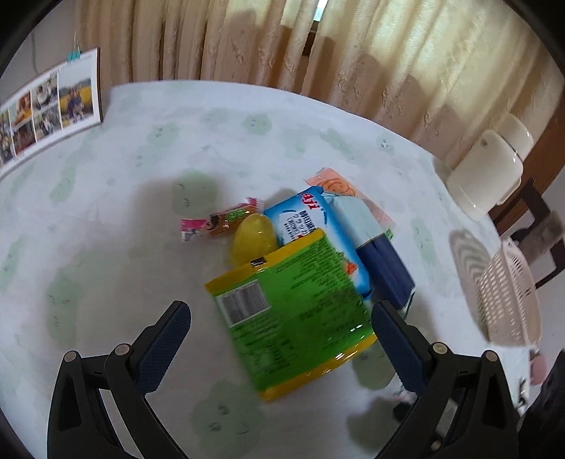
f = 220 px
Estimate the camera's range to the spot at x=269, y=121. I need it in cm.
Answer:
29.3
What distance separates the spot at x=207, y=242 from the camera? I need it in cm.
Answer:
16.8
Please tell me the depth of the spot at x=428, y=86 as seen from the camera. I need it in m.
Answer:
0.558
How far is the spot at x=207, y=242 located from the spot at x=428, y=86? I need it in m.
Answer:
0.985
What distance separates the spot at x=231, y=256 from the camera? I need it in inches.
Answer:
6.4
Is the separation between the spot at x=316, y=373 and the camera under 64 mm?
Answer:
no
